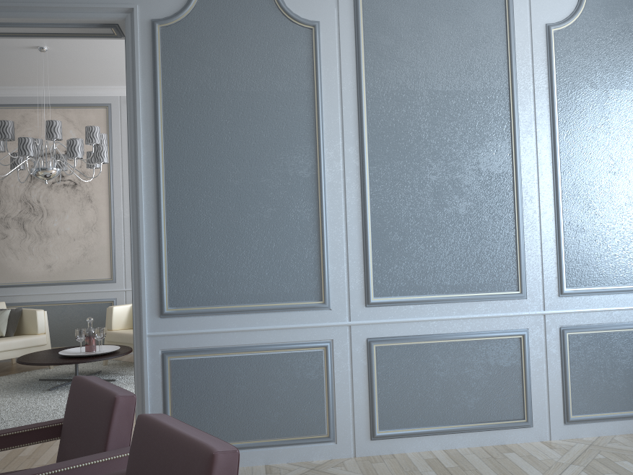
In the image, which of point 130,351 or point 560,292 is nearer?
point 560,292

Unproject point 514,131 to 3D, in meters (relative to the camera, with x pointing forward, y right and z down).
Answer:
(3.30, 1.03, -0.55)

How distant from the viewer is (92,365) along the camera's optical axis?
602 centimetres

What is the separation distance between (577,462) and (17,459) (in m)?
2.81

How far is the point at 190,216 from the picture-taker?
10.2ft

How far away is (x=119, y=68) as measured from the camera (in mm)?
5937

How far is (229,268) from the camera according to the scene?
3.14 metres

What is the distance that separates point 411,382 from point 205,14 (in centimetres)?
209

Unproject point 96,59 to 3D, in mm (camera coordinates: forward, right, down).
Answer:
(5624, -1925, -1557)

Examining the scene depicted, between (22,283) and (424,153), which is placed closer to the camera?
(424,153)

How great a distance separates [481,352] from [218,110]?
71.1 inches

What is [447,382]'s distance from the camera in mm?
3248

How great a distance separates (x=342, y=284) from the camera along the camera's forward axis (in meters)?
3.20

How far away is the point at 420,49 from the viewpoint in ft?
10.7

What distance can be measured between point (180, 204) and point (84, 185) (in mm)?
3895

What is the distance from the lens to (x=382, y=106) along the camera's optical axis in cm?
323

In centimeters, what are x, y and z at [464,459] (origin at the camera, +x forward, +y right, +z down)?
(309, 71, 107)

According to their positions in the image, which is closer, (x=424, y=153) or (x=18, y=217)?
(x=424, y=153)

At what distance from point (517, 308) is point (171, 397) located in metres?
1.79

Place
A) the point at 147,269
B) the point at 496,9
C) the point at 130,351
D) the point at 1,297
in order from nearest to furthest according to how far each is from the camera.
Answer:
the point at 147,269, the point at 496,9, the point at 130,351, the point at 1,297

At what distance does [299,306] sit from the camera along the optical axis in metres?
3.16

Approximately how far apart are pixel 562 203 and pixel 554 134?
367mm

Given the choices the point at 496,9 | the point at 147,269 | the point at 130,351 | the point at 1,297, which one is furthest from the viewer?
the point at 1,297
